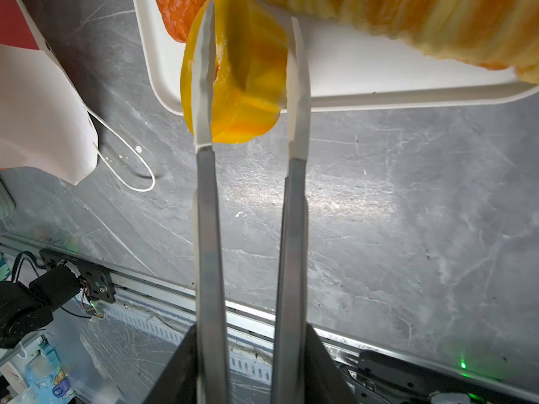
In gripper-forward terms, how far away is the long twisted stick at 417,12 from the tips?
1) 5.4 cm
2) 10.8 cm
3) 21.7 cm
2
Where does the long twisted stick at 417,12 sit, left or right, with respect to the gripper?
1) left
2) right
2
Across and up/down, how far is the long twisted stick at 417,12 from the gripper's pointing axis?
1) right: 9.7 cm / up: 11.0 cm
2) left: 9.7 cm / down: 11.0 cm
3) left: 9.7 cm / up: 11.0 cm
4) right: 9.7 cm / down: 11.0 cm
1
